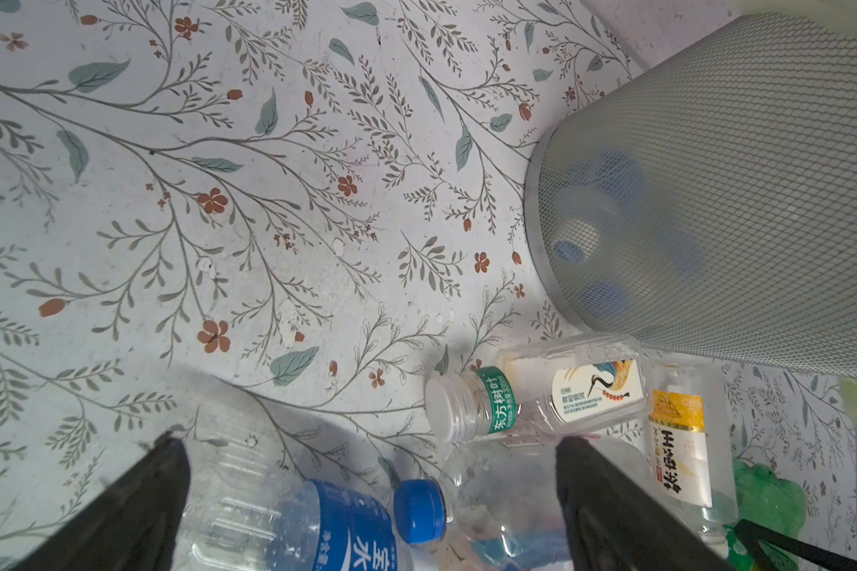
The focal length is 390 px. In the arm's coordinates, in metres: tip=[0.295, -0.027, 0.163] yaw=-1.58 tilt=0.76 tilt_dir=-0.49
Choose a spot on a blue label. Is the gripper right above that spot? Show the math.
Blue label: at (357, 551)
Where the gripper would land: (266, 377)
Error right in the image ≈ 0.038 m
Error up in the image ≈ -0.071 m
Image right, in the arm's axes = (cos(yaw), sin(yaw)) = (cos(-1.58), sin(-1.58)) = (-0.009, -1.000)
Image up, in the arm's axes = (-sin(yaw), cos(yaw)) = (1.000, -0.009)
Move = error right × image right + error up × image up = 0.038 × (-0.009, -1.000) + (-0.071) × (1.000, -0.009) = (-0.071, -0.037) m
Target = tip + move = (0.295, -0.027) + (-0.071, -0.037) = (0.224, -0.064) m
Distance to move = √((-0.071)² + (-0.037)²) = 0.080 m
Lined up (within 0.02 m)? 0.080 ≥ 0.02, so no
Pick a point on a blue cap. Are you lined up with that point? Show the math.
Blue cap: at (419, 503)
Where the gripper would land: (266, 377)
Error right in the image ≈ 0.087 m
Error up in the image ≈ -0.068 m
Image right, in the arm's axes = (cos(yaw), sin(yaw)) = (cos(-1.58), sin(-1.58)) = (-0.009, -1.000)
Image up, in the arm's axes = (-sin(yaw), cos(yaw)) = (1.000, -0.009)
Move = error right × image right + error up × image up = 0.087 × (-0.009, -1.000) + (-0.068) × (1.000, -0.009) = (-0.069, -0.086) m
Target = tip + move = (0.295, -0.027) + (-0.069, -0.086) = (0.226, -0.113) m
Distance to move = √((-0.069)² + (-0.086)²) = 0.110 m
Lined up (within 0.02 m)? 0.110 ≥ 0.02, so no
